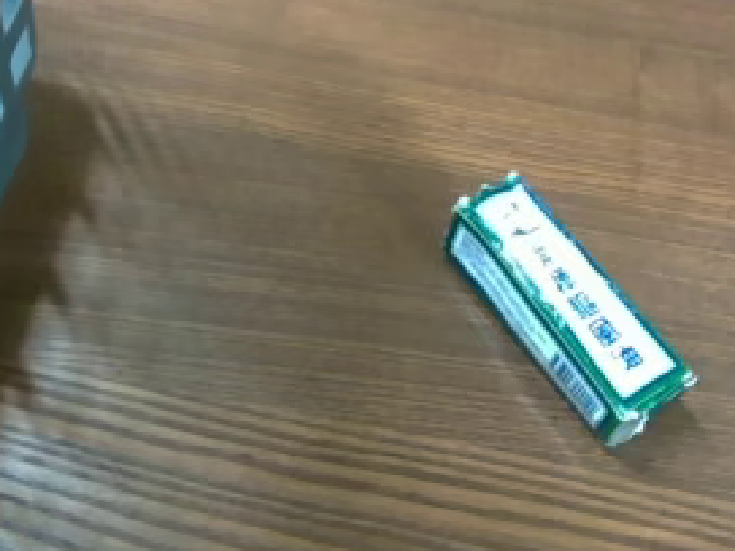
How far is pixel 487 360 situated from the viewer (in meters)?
0.30

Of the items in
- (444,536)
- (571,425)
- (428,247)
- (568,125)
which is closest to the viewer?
(444,536)

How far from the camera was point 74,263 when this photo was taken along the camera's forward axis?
0.31 metres

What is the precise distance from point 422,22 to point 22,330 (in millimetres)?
225

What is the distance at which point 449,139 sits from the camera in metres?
0.37

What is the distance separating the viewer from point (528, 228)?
30.2 cm

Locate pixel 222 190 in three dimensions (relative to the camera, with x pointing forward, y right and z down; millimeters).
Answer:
(339, -55, -32)

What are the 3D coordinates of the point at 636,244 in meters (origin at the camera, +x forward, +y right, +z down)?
(0.342, 0.105, -0.012)

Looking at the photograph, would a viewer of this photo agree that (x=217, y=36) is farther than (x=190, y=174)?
Yes

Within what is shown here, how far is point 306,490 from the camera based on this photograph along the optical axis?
10.73 inches

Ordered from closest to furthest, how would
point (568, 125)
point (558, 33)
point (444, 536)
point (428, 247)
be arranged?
point (444, 536) → point (428, 247) → point (568, 125) → point (558, 33)

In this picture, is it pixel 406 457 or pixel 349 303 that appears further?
pixel 349 303

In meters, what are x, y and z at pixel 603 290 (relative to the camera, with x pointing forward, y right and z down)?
(0.291, 0.079, 0.005)

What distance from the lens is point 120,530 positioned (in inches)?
10.22

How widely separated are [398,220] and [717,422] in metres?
0.14

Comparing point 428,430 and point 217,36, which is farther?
point 217,36

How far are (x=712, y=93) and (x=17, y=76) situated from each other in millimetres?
291

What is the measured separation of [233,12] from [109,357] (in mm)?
182

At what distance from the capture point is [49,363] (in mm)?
290

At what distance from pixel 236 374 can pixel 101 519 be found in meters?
0.06

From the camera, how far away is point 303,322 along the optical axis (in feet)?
1.01

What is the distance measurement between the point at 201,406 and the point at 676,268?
186 mm

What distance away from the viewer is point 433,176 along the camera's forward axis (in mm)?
353
